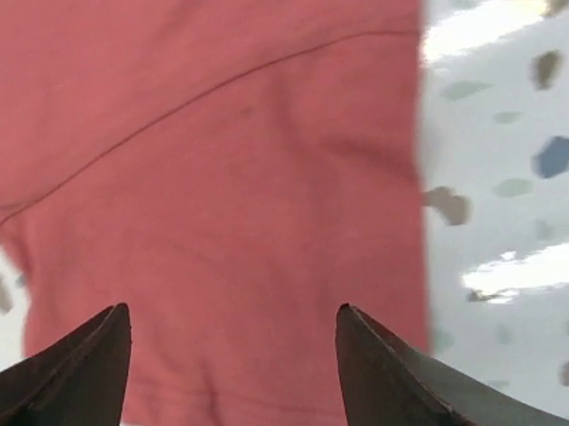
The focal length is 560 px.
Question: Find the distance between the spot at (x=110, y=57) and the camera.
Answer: The spot at (x=110, y=57) sits about 24.7 centimetres away.

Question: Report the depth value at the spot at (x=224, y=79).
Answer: It's roughly 23.7 centimetres from the lens.

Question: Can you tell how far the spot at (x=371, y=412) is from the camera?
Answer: 11.1 centimetres or so.

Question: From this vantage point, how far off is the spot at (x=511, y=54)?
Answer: 21.3 centimetres, roughly.

